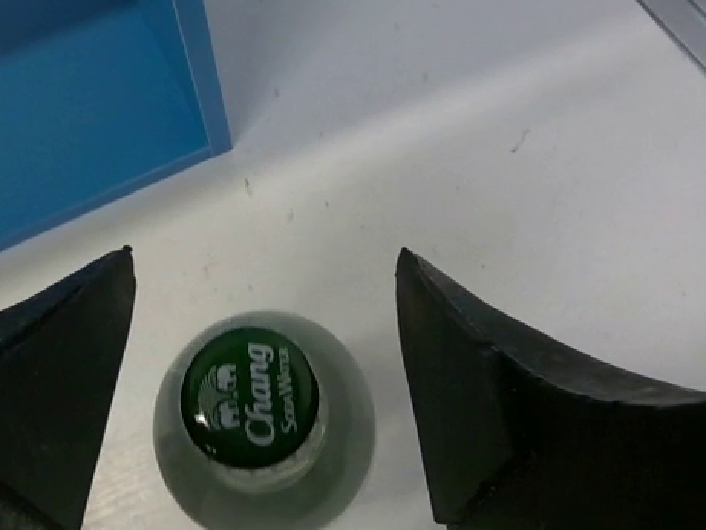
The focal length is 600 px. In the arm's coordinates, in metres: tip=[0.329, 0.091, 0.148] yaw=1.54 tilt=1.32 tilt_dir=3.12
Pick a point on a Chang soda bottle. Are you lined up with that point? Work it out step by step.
Chang soda bottle: at (262, 434)
Spot straight below the gripper: (287, 367)
Gap right in the image ≈ 0.002 m
Gap up in the image ≈ -0.040 m
Image right, in the arm's axes = (cos(yaw), sin(yaw)) = (cos(1.54), sin(1.54)) = (0.031, 1.000)
Image up, in the arm's axes = (-sin(yaw), cos(yaw)) = (-1.000, 0.031)
Move = gap right · image right + gap up · image up = 0.002 · (0.031, 1.000) + (-0.040) · (-1.000, 0.031) = (0.040, 0.001) m
Target = tip + move = (0.329, 0.091) + (0.040, 0.001) = (0.369, 0.092) m
Length of the move = √(0.040² + 0.001²) = 0.040 m
Lined up (within 0.02 m)? 0.040 ≥ 0.02, so no
